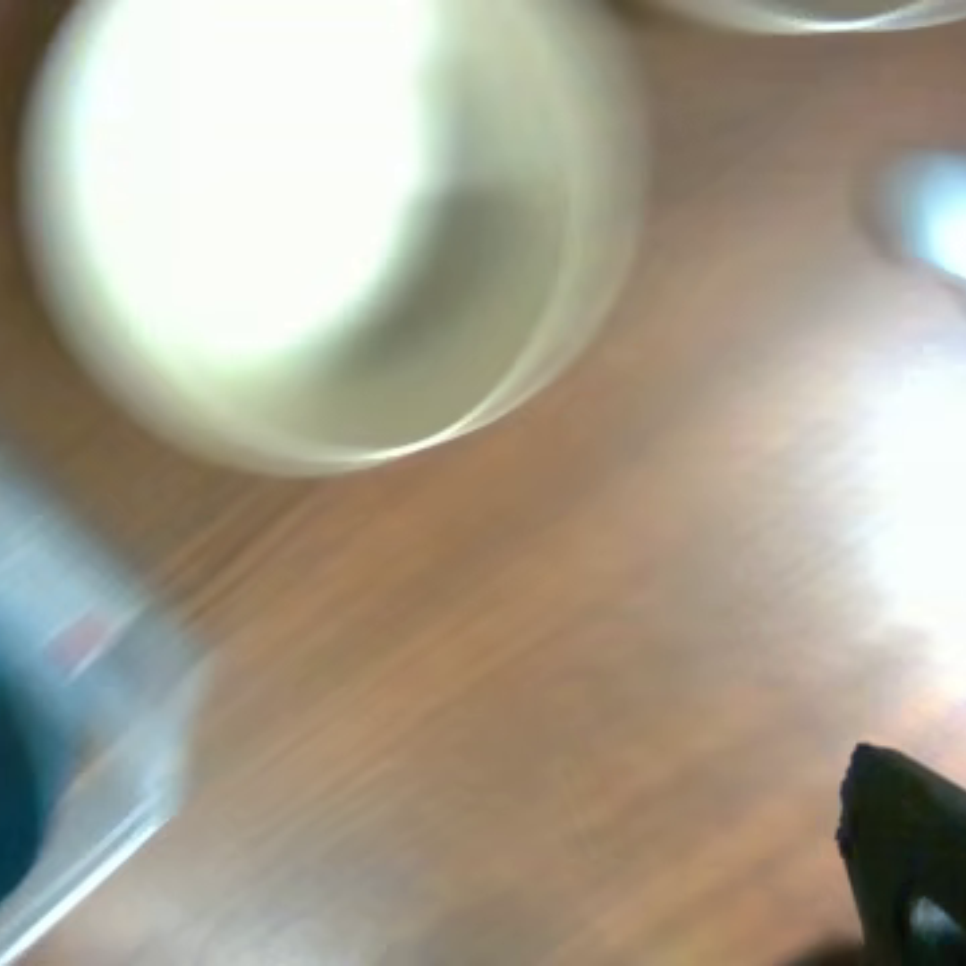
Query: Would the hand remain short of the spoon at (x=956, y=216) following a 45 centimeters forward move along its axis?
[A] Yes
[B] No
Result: B
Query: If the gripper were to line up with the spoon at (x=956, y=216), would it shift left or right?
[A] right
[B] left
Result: A
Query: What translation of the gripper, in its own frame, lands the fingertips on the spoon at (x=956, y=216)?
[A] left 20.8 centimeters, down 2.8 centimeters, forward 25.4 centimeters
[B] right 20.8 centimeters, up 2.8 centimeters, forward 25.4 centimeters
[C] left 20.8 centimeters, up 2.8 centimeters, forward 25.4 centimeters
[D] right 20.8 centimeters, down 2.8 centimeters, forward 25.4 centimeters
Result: B
